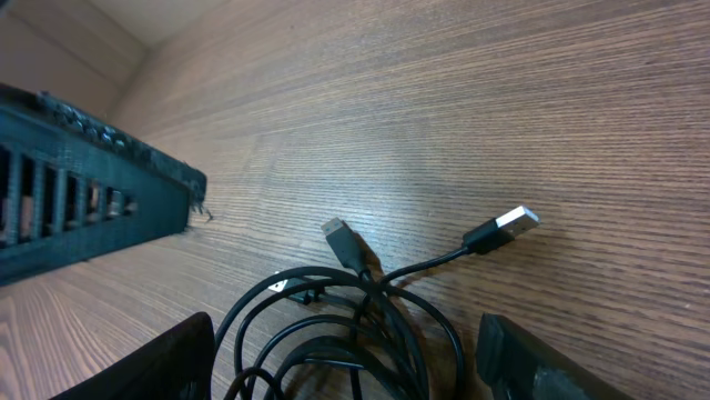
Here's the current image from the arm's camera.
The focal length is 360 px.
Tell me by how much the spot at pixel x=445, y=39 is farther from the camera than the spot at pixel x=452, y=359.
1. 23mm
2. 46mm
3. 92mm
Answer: 3. 92mm
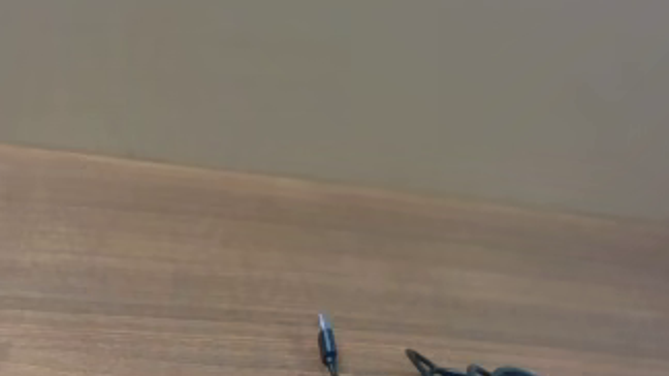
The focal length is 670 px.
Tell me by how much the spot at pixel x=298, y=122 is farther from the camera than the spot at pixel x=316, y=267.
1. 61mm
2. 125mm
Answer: 2. 125mm
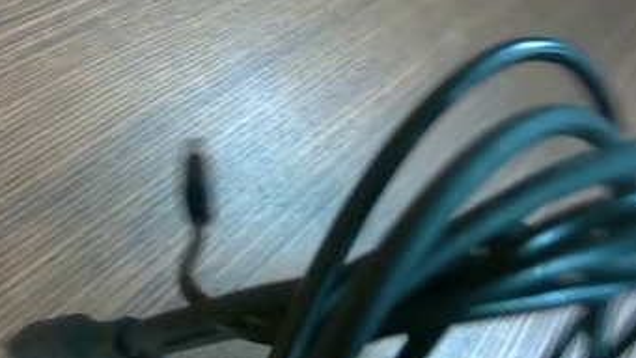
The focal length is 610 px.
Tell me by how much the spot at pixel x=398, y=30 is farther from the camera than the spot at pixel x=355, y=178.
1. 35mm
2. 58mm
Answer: 2. 58mm
